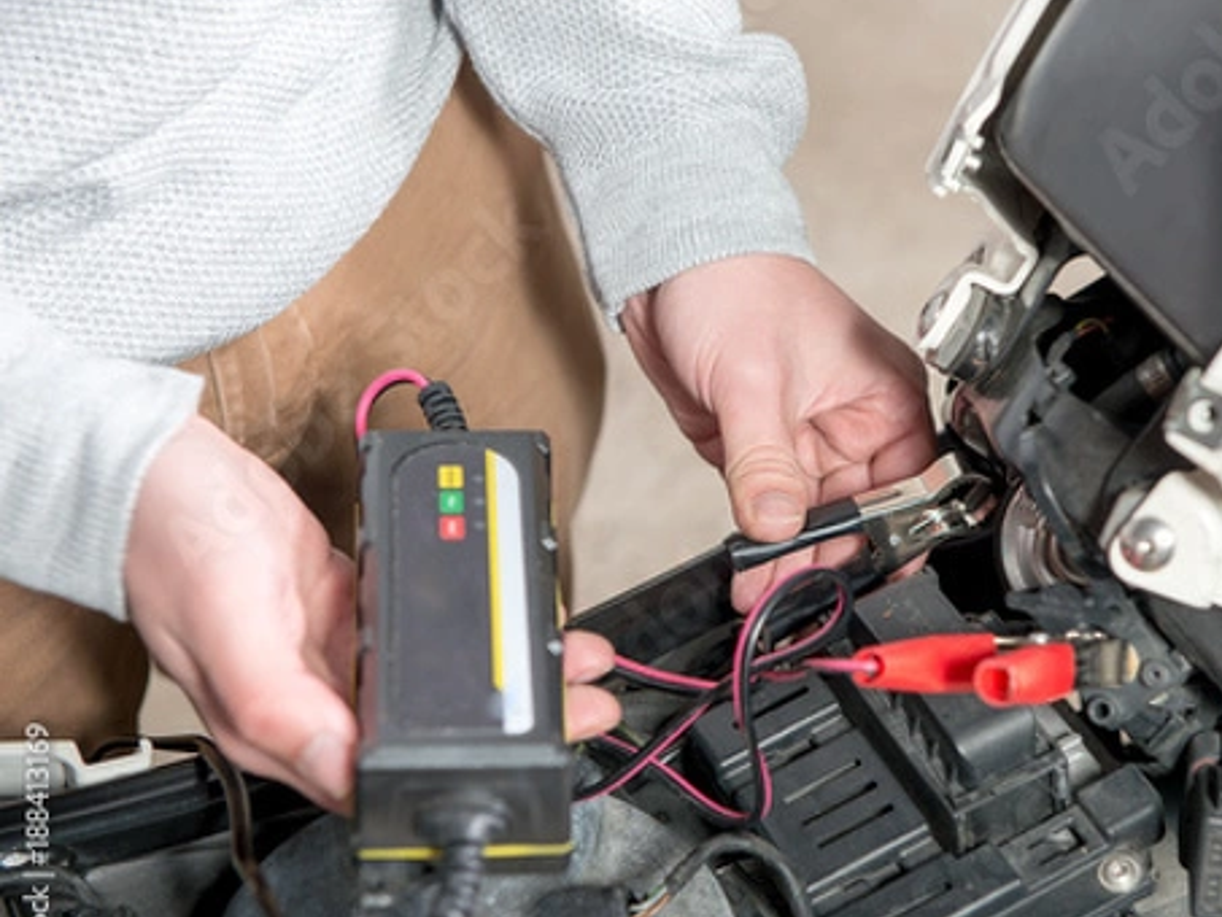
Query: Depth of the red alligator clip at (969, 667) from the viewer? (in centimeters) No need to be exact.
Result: Approximately 95 centimeters
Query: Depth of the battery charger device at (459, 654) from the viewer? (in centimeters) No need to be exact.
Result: Approximately 89 centimeters
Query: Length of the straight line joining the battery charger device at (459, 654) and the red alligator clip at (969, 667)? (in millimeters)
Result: Approximately 173 millimeters
